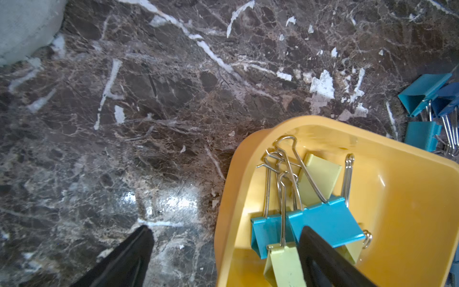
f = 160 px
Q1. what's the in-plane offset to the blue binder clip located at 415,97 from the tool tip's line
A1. Just 24 centimetres to the right and 4 centimetres up.

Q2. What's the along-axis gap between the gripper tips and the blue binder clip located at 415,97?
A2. That'd be 14 centimetres.

